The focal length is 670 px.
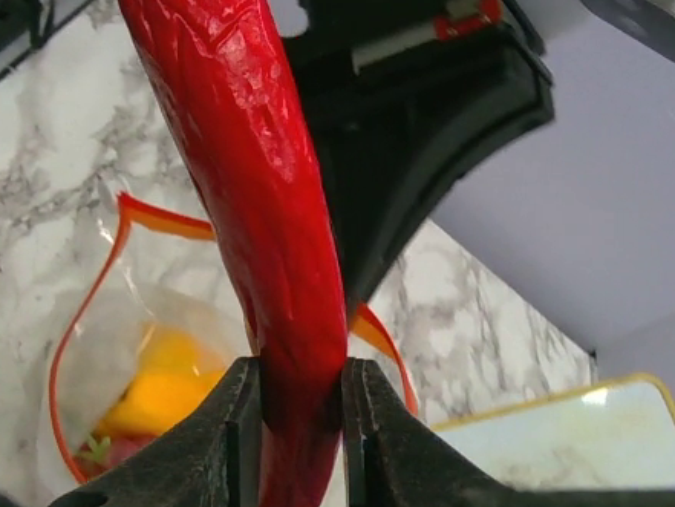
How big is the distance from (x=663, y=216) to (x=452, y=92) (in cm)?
65.5

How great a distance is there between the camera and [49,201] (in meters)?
0.452

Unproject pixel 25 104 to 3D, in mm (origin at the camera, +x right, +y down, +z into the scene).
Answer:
(-225, -106, 481)

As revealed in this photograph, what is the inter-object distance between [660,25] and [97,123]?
43.4cm

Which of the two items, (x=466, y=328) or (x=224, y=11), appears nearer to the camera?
(x=224, y=11)

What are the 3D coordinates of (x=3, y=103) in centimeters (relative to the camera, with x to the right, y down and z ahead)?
(-23.4, -10.5, 46.9)

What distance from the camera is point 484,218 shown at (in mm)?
812

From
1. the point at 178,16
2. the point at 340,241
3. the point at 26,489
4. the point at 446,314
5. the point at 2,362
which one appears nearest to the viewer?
the point at 178,16

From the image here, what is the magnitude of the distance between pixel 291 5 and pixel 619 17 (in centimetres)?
53.9

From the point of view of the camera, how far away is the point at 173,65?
0.384 feet

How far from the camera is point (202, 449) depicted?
0.090 meters

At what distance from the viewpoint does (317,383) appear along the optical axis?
0.135 metres

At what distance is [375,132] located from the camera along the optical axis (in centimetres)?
22.3

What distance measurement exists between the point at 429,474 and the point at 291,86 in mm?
74

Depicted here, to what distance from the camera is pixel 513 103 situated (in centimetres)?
21.4

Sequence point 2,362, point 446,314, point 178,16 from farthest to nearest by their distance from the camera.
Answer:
point 446,314, point 2,362, point 178,16

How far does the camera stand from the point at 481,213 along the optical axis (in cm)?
80.9

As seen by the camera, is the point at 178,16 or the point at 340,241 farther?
the point at 340,241

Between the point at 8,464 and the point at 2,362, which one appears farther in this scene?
the point at 2,362

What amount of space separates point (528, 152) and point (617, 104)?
10.2cm

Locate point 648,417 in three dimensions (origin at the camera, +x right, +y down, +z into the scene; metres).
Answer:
(0.248, 0.131, 0.521)

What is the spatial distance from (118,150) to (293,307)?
16.88 inches

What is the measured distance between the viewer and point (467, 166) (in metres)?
0.238
